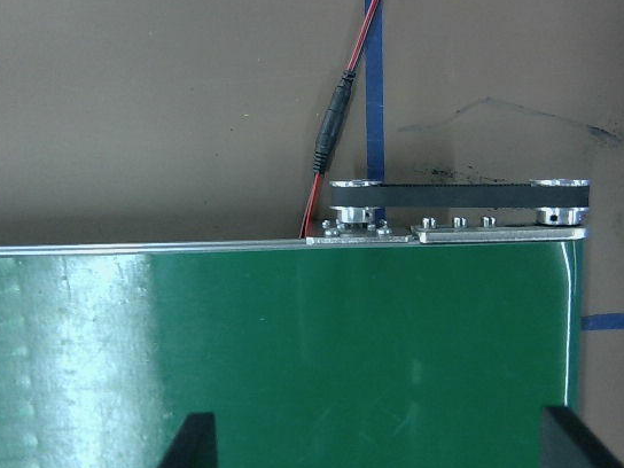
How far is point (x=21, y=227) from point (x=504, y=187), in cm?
roughly 26.7 centimeters
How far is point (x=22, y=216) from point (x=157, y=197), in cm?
roughly 7.8 centimeters
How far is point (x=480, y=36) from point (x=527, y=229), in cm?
roughly 12.5 centimeters
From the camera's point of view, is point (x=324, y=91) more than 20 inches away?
nope
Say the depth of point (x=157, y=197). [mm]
310 millimeters, roughly.
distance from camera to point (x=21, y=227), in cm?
About 31.3 centimeters from the camera.
